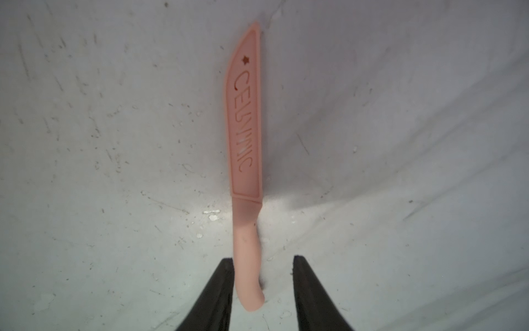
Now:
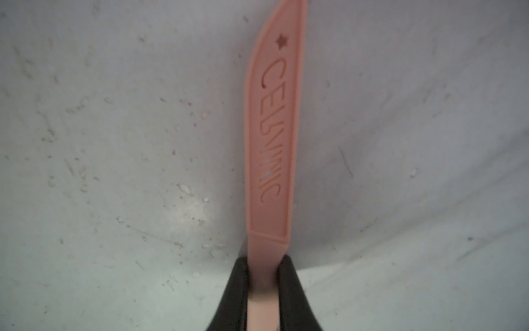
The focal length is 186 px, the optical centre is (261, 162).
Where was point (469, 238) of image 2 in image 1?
[409, 201]
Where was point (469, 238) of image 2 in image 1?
[410, 201]
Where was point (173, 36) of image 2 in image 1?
[175, 62]
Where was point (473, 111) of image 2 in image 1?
[392, 100]
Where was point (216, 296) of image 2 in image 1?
[215, 254]
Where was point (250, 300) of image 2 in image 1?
[236, 251]
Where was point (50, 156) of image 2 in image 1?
[96, 147]
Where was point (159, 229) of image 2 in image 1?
[171, 199]
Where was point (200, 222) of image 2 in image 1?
[200, 193]
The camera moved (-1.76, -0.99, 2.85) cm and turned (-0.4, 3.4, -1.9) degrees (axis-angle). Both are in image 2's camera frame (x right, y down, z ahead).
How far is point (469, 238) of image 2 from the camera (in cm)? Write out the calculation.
Same point in image 1: (409, 201)
Lens distortion: small
Without the rotation = (409, 201) rotated by (0.4, -3.4, 1.9) degrees = (390, 202)
Shift in x = 390 − 469 = -79 px
Pixels from centre = 390 − 261 = 129 px
Depth = (focal length × move right − pixels from centre × move ahead) ÷ shift = (186 × (-1.76) − 129 × 2.85) ÷ (-79) = (-327.36 − 367.65) ÷ (-79) = -695.01 ÷ (-79) = 8.8 cm
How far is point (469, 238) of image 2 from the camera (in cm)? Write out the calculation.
Same point in image 1: (410, 201)
Lens distortion: small
Without the rotation = (410, 201) rotated by (0.4, -3.4, 1.9) degrees = (391, 202)
Shift in x = 391 − 469 = -78 px
Pixels from centre = 391 − 261 = 130 px
Depth = (focal length × move right − pixels from centre × move ahead) ÷ shift = (186 × (-1.76) − 130 × 2.85) ÷ (-78) = (-327.36 − 370.5) ÷ (-78) = -697.86 ÷ (-78) = 8.9 cm
